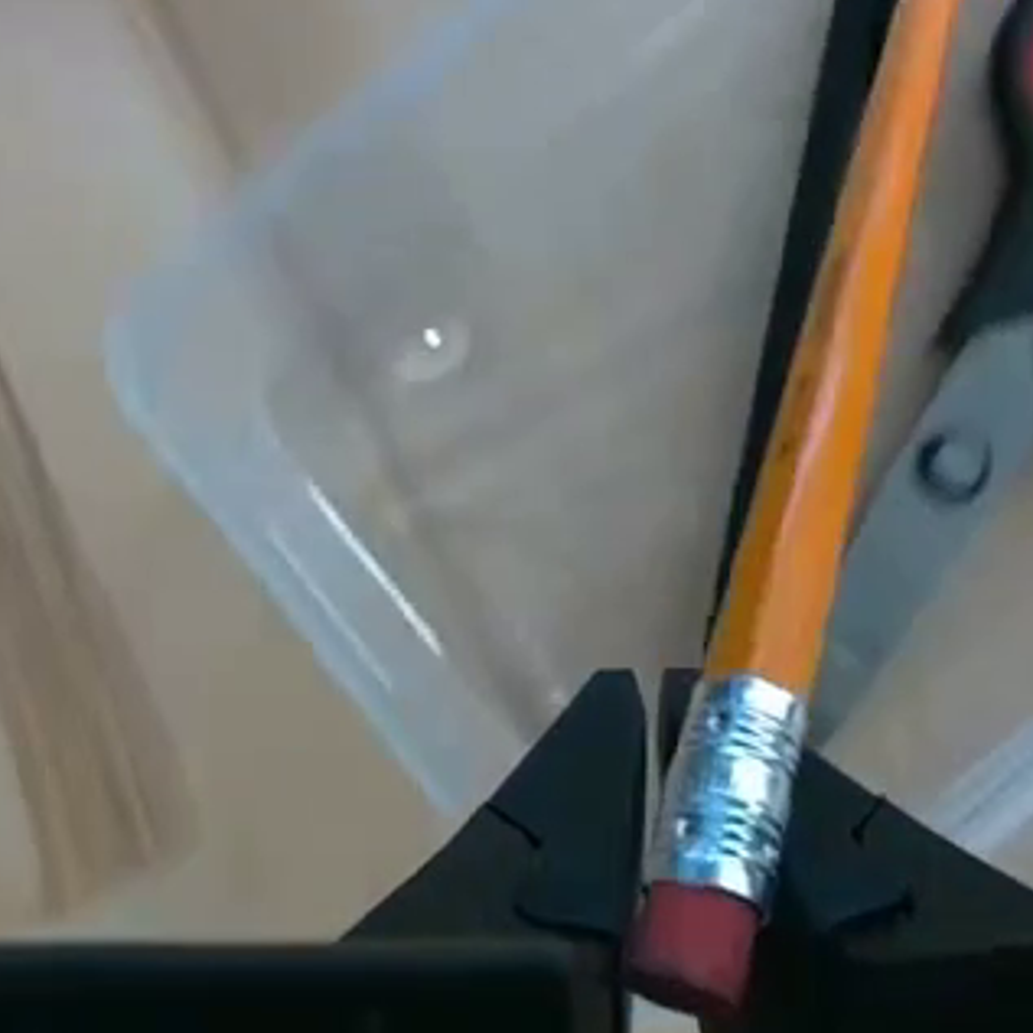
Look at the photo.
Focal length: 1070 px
Query: Sweeping sideways from the photo's centre, which direction gets you to the edge without ever passing the metal ferrule, left or right?
Result: Left.
Query: If this picture were projected onto a translucent screen, which side would the metal ferrule be on for someone watching from behind it: left or right?
Result: Left.
